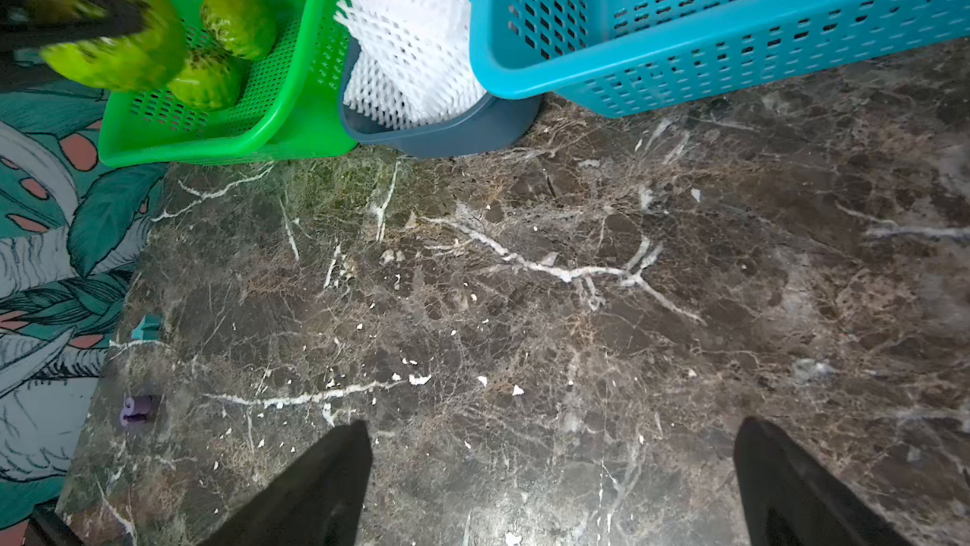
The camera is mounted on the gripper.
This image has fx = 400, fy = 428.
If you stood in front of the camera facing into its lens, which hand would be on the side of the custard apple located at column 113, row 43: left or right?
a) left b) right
b)
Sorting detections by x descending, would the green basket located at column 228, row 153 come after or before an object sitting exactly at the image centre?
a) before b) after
b)
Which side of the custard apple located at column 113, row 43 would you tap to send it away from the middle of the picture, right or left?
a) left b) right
b)
